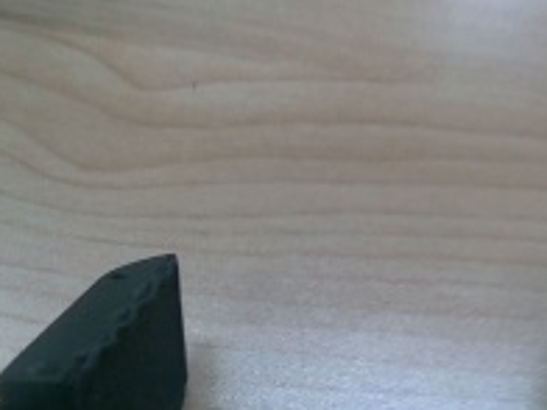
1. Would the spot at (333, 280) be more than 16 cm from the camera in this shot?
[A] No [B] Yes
A
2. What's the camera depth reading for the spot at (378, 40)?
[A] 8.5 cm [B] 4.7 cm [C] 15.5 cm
C
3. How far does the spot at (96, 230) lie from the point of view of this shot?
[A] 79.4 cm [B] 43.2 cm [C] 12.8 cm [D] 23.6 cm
C
